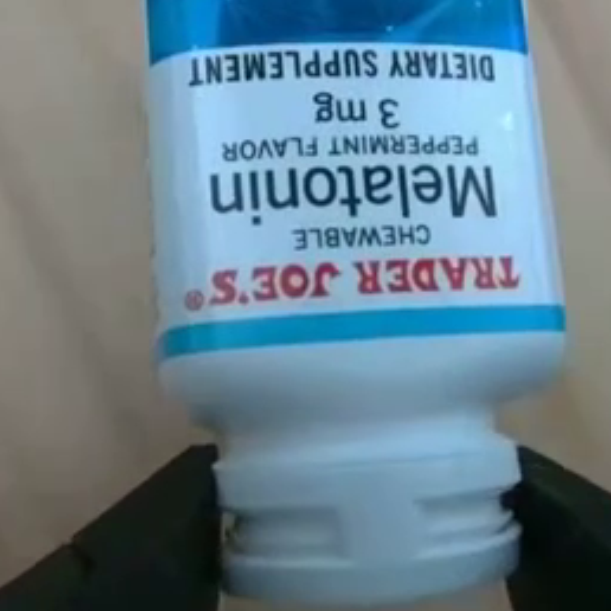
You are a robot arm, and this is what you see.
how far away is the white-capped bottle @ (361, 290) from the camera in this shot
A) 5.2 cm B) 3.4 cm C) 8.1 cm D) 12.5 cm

C

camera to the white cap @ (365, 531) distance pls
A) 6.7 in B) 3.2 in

B

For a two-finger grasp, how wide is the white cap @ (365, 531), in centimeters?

1.6 cm

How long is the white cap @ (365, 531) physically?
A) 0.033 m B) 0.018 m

A

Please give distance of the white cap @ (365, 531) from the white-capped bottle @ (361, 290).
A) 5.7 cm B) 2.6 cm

B

